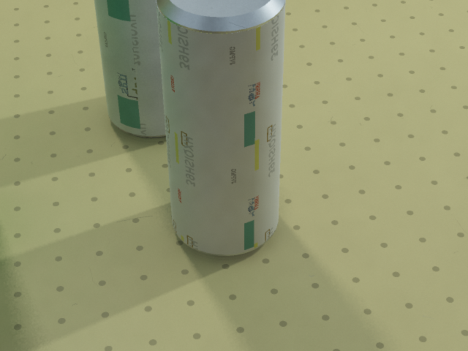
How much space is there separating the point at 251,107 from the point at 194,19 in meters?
0.048

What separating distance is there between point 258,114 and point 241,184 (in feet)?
0.123

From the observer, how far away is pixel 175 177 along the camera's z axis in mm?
430

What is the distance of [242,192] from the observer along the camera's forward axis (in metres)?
0.423

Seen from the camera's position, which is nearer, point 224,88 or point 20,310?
point 224,88

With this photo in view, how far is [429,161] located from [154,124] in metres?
0.150

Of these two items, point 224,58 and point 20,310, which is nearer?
point 224,58

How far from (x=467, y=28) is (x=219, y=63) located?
0.920ft

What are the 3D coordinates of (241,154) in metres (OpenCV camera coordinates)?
(0.003, -0.009, 0.408)

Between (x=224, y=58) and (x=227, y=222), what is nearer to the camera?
(x=224, y=58)

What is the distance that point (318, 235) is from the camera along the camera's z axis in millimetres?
463

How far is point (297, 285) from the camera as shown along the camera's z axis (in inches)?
17.28

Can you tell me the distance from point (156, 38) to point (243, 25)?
0.384 feet

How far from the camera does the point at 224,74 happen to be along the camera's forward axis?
0.378 m

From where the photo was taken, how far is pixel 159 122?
509 mm

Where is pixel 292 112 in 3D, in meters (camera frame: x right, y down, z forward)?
(0.034, -0.036, 0.538)

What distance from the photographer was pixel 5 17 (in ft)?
2.023

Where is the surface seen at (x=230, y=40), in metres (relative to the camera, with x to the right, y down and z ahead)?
(-0.001, -0.053, 0.368)

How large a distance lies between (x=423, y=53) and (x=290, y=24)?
87 mm

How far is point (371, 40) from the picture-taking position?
0.593 m

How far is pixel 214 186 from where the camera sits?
418mm
